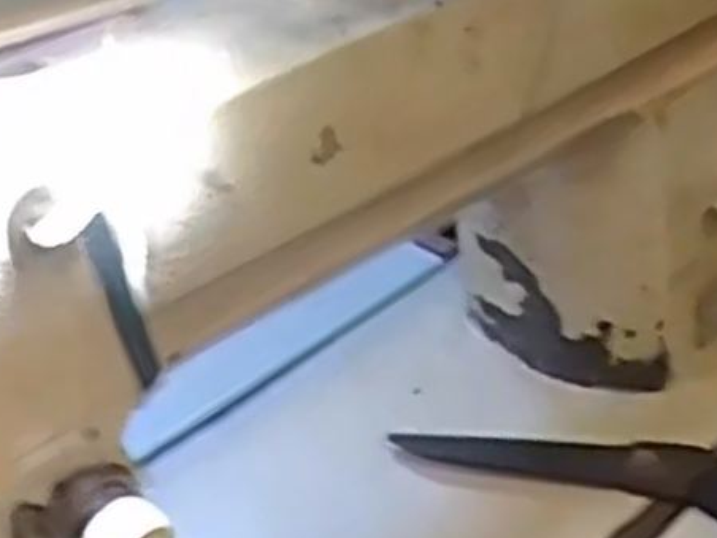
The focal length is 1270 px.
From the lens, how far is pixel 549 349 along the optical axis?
0.530 metres

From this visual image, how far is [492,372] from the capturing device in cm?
54.2

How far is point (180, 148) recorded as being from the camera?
31.6 cm

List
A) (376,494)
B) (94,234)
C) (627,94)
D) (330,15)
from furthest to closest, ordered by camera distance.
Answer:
1. (376,494)
2. (627,94)
3. (330,15)
4. (94,234)

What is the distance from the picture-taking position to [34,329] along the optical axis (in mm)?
297

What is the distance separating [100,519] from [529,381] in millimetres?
258

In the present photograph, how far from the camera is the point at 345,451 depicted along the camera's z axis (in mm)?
510

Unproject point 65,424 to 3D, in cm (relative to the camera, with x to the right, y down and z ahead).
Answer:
(-7.1, 3.8, 31.3)

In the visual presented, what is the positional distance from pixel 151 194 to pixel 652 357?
0.888 feet

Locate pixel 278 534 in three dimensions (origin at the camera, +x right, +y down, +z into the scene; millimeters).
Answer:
(-30, 101, 485)

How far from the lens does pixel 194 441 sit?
532mm

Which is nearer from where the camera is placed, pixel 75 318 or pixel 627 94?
pixel 75 318

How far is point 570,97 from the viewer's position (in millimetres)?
412

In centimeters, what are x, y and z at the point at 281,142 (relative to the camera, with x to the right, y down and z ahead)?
(-2.0, -3.3, 33.0)

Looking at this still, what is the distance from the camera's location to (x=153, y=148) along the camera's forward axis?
1.024 ft

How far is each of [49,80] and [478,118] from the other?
0.127 m

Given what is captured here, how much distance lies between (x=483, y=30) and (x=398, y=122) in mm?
39

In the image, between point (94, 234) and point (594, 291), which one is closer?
point (94, 234)

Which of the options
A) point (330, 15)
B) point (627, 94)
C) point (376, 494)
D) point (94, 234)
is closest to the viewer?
point (94, 234)

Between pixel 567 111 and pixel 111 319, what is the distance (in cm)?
18.0

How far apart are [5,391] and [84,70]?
0.280 ft

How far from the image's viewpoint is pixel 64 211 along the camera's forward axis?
288 millimetres
